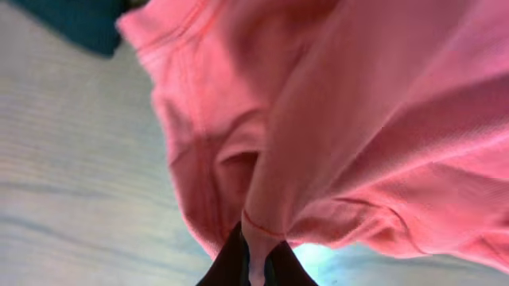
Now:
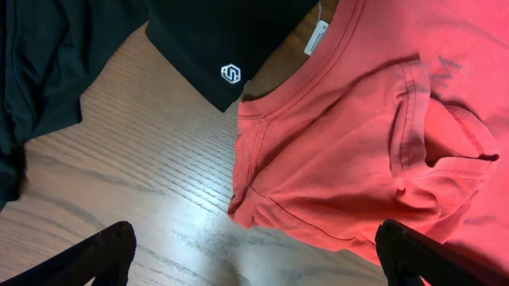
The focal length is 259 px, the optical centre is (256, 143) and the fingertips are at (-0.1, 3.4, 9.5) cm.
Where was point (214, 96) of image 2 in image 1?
[85, 34]
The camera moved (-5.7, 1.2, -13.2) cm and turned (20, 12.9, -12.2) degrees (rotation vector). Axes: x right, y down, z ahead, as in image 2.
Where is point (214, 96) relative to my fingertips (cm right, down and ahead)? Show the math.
Match in image 1: (85, 34)
Lens distortion: small
With the camera's turn undone = (85, 34) rotated by (-20, -12.9, 12.2) degrees = (34, 79)
Disparity in x = 34 − 214 = -180 px
Pixels from centre = 34 − 256 = -222 px
Depth = (focal length × move right − pixels from centre × move ahead) / disparity = (259 × (-5.7) − (-222) × (-13.2)) / (-180) = (-1476.3 − 2930.4) / (-180) = -4406.7 / (-180) = 24.5 cm
Right of the camera = (x − centre x) × depth / focal length = (214 − 256) × 24.5 / 259 = -4.0 cm
Down from the camera = (y − centre y) × depth / focal length = (96 − 143) × 24.5 / 259 = -4.4 cm
From the fingertips = (right, down, depth) − fingertips = (-4.0, -4.4, 24.5) − (-0.1, 3.4, 9.5) = (-3.9, -7.8, 15.0) cm
Between the fingers? no
